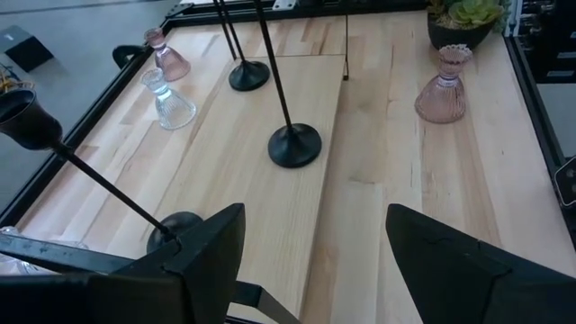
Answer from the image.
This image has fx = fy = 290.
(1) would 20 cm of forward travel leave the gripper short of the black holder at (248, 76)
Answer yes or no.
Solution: Yes
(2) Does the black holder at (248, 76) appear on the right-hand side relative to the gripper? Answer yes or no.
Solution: No
